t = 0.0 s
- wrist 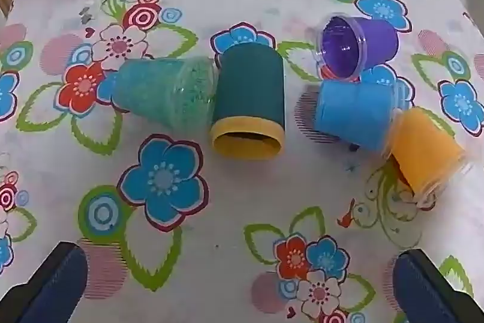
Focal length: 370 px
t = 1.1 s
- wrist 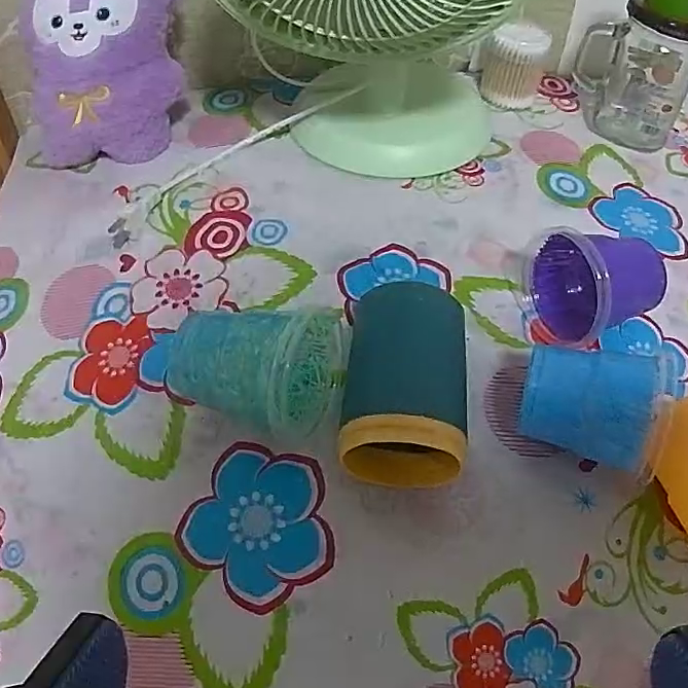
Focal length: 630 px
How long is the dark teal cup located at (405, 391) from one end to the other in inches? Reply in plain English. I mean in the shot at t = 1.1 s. Roughly 4.6 inches.
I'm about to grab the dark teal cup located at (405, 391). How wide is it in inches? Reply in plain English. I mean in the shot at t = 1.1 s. roughly 2.6 inches
